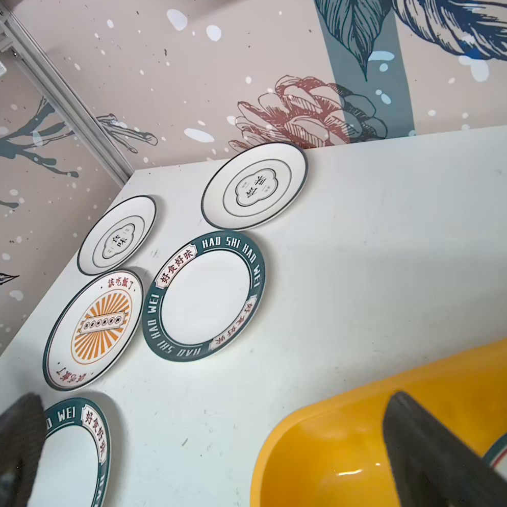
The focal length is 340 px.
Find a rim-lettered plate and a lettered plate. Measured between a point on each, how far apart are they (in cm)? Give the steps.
Rim-lettered plate: at (208, 284), depth ≈ 46.2 cm
Lettered plate: at (255, 184), depth ≈ 55.0 cm
Offset across the image ≈ 15.2 cm
Depth offset = 55.0 - 46.2 = 8.8 cm
Distance = √(offset across the image² + depth offset²) = √(15.2² + 8.8²) = 17.6 cm
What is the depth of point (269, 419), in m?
0.32
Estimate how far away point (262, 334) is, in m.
0.38
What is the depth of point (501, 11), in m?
0.35
